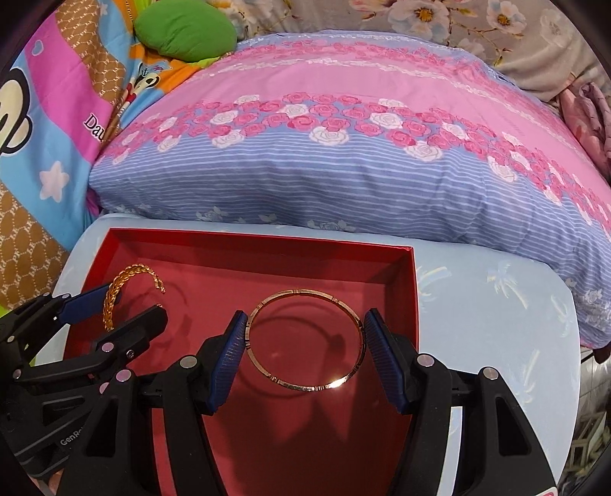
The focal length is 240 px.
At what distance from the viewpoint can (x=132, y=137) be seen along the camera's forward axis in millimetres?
274

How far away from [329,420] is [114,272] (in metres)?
0.212

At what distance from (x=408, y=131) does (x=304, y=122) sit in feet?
0.362

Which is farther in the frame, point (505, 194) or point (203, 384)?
point (505, 194)

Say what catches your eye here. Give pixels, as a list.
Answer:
- thin closed gold bangle (305, 339)

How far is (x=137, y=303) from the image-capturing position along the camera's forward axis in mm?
169

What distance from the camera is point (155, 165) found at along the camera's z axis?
221 mm

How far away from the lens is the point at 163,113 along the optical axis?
0.298 m

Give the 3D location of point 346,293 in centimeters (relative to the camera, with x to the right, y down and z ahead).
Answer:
(2.8, 2.6, 16.1)

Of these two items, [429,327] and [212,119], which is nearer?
[429,327]

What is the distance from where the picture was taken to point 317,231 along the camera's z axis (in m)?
0.228

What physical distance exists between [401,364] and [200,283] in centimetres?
15.7

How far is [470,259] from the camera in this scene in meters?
0.165

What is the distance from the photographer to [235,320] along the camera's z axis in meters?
0.106

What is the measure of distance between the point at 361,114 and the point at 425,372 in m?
0.258

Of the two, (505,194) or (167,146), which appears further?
(167,146)

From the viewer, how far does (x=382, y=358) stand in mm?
84

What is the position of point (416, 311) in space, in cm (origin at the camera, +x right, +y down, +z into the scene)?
(5.3, 2.7, 10.5)
